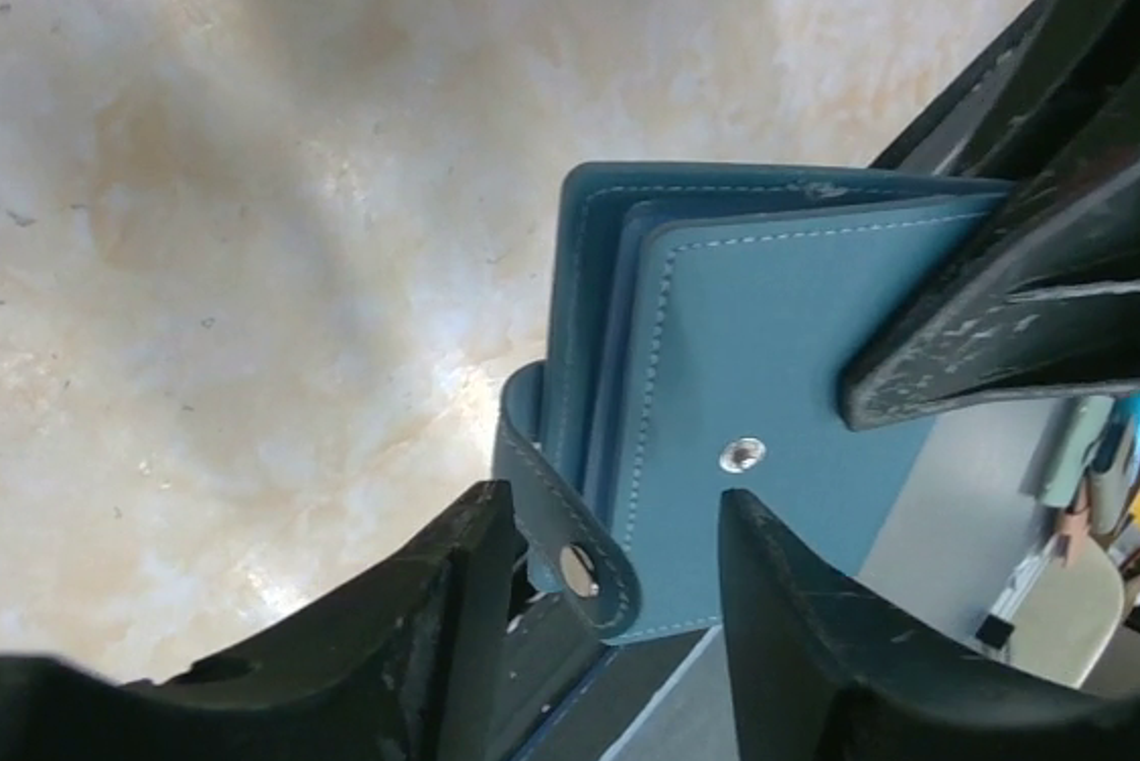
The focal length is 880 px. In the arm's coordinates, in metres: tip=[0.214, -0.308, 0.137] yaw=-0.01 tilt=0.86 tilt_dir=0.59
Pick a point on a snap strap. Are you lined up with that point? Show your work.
Snap strap: at (571, 561)
Going straight down, the gripper lands at: (551, 479)
Error right in the picture ≈ 0.001 m
Error up in the picture ≈ -0.016 m
Picture right, in the arm's axes = (cos(yaw), sin(yaw)) = (cos(-0.01), sin(-0.01)) = (1.000, -0.010)
Picture up, in the arm's axes = (-sin(yaw), cos(yaw)) = (0.010, 1.000)
Move = error right * picture right + error up * picture up = 0.001 * (1.000, -0.010) + (-0.016) * (0.010, 1.000) = (0.001, -0.016) m
Target = tip + move = (0.214, -0.308) + (0.001, -0.016) = (0.215, -0.324) m
Distance to move = sqrt(0.001^2 + (-0.016)^2) = 0.016 m
Lined up (within 0.02 m)? 0.016 < 0.02, so yes
